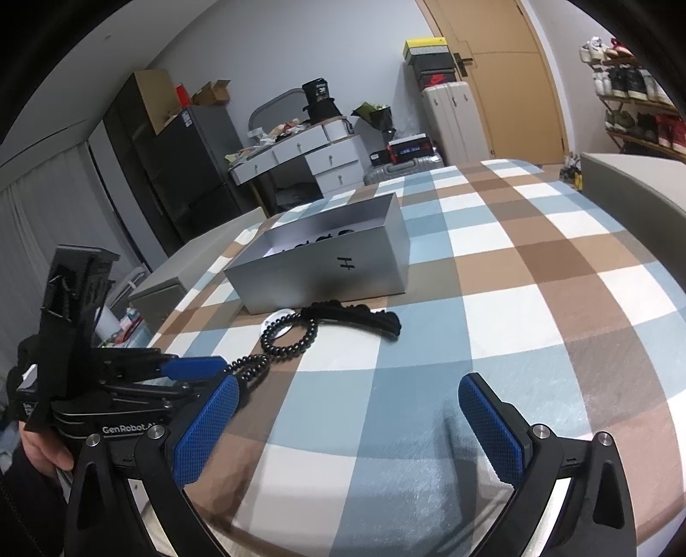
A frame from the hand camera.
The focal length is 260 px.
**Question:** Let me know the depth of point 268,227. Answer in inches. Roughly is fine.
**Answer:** 25 in

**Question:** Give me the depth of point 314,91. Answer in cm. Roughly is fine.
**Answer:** 131 cm

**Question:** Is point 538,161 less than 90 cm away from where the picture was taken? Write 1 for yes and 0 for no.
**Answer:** 0

